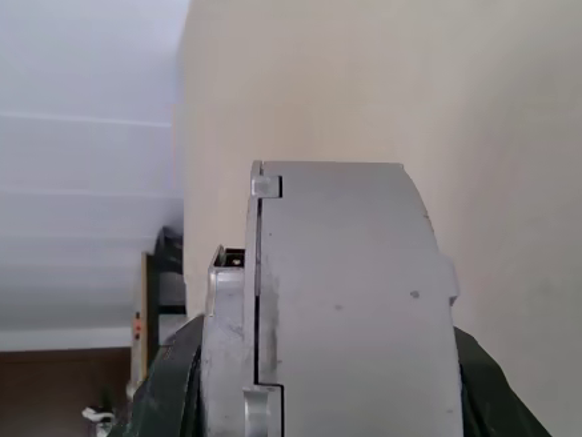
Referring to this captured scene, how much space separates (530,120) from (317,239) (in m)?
0.099

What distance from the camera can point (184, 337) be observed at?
0.079m

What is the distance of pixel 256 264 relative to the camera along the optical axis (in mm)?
69

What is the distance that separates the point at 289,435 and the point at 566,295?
9.9 centimetres

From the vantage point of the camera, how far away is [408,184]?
0.085m

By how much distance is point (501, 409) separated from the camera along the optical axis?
0.068 meters

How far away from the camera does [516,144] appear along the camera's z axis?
151 millimetres

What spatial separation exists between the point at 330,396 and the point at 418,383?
10 millimetres

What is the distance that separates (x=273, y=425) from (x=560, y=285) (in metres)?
0.101

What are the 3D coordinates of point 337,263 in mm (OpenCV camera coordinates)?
(6, 6, 70)

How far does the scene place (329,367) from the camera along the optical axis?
6.3 cm

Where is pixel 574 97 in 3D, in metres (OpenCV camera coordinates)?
(0.068, -0.029, 0.134)

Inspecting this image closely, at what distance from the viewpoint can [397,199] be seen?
0.267 ft

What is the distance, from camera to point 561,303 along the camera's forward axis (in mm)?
134

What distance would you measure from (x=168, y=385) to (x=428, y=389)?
33 mm

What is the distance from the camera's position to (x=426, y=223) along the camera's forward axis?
0.077 metres

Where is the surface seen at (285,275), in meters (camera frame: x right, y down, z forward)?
(-0.001, 0.007, 0.068)
